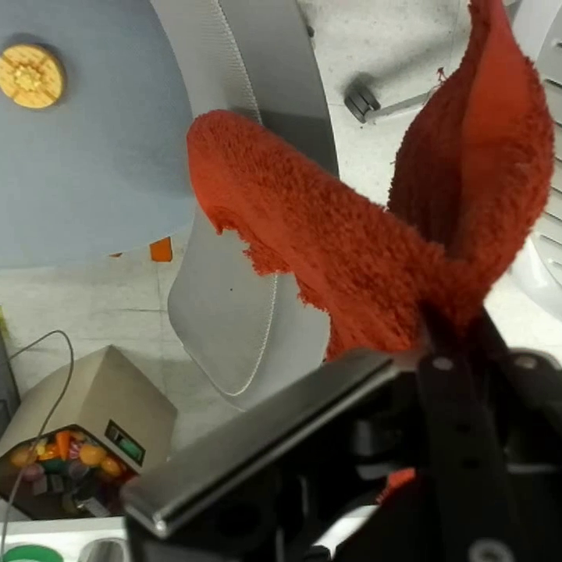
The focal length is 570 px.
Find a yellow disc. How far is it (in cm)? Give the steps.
Position in the image: (30, 69)
Edges: (30, 44), (30, 108)
Size in the image = 108 - 44 = 64 px
Physical size ≈ 7.1 cm
Depth = focal length · physical size / size in the image = 570 · 7.1 / 64 = 63.2 cm
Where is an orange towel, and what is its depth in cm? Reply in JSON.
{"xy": [376, 260], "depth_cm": 16.4}
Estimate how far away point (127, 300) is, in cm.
135.3
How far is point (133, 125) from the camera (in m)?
0.733
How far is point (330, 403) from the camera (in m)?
0.108
